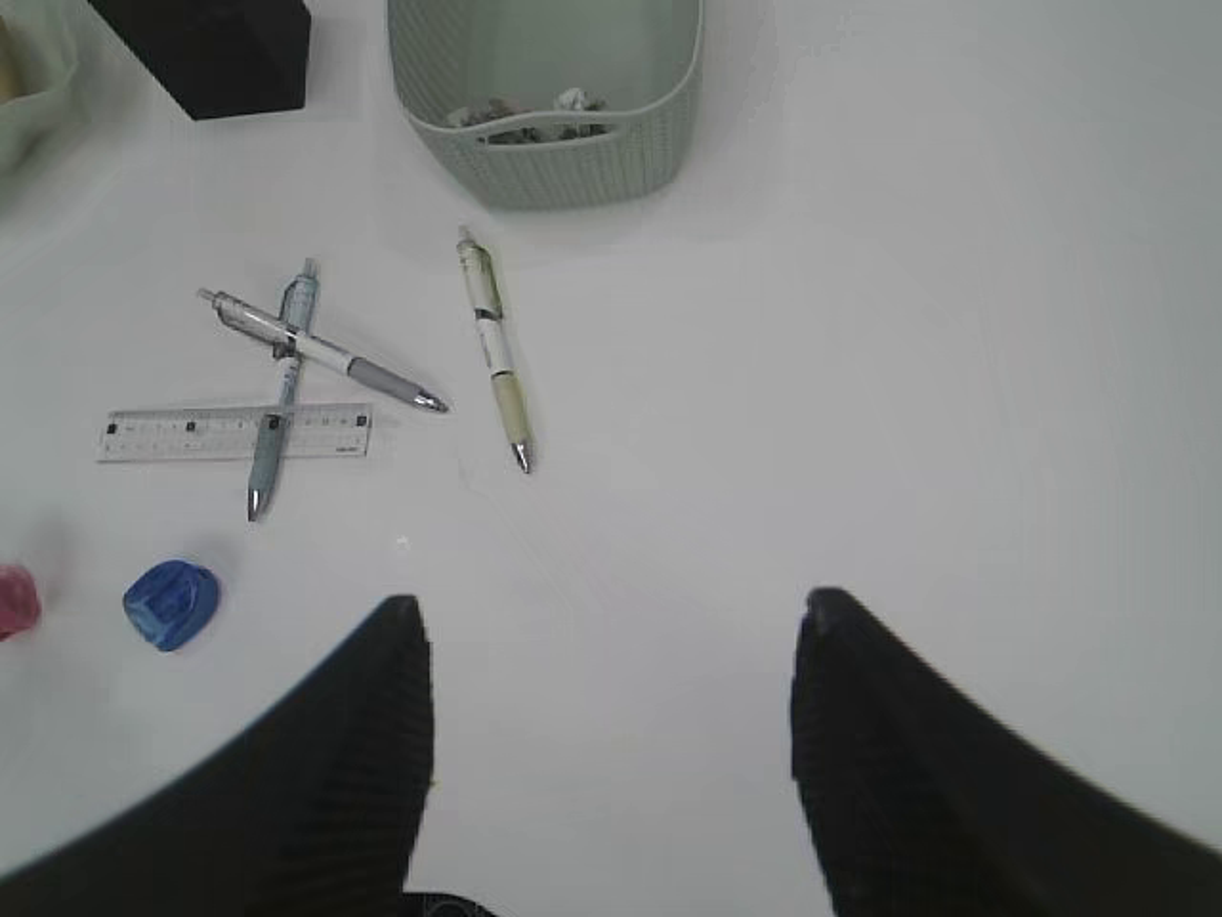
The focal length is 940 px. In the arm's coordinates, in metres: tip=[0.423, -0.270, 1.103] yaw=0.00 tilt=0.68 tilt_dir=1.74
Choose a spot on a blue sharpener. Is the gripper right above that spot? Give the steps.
Blue sharpener: pixel (172, 600)
Where the gripper would land: (692, 641)
Error right in the picture ≈ -0.254 m
Error up in the picture ≈ 0.025 m
Picture right, in the arm's axes = (cos(yaw), sin(yaw)) = (cos(0.00), sin(0.00)) = (1.000, 0.000)
Picture up, in the arm's axes = (-sin(yaw), cos(yaw)) = (0.000, 1.000)
Move = error right × picture right + error up × picture up = -0.254 × (1.000, 0.000) + 0.025 × (0.000, 1.000) = (-0.254, 0.025) m
New position = tip + move = (0.423, -0.270) + (-0.254, 0.025) = (0.169, -0.245) m
Length of the move = √((-0.254)² + 0.025²) = 0.255 m
Lined up (within 0.02 m)? 0.255 ≥ 0.02, so no
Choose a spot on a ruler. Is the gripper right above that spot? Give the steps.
Ruler: pixel (325, 430)
Where the gripper would land: (692, 641)
Error right in the picture ≈ -0.190 m
Error up in the picture ≈ 0.113 m
Picture right, in the arm's axes = (cos(yaw), sin(yaw)) = (cos(0.00), sin(0.00)) = (1.000, 0.000)
Picture up, in the arm's axes = (-sin(yaw), cos(yaw)) = (0.000, 1.000)
Move = error right × picture right + error up × picture up = -0.190 × (1.000, 0.000) + 0.113 × (0.000, 1.000) = (-0.190, 0.113) m
New position = tip + move = (0.423, -0.270) + (-0.190, 0.113) = (0.233, -0.157) m
Length of the move = √((-0.190)² + 0.113²) = 0.221 m
Lined up (within 0.02 m)? 0.221 ≥ 0.02, so no
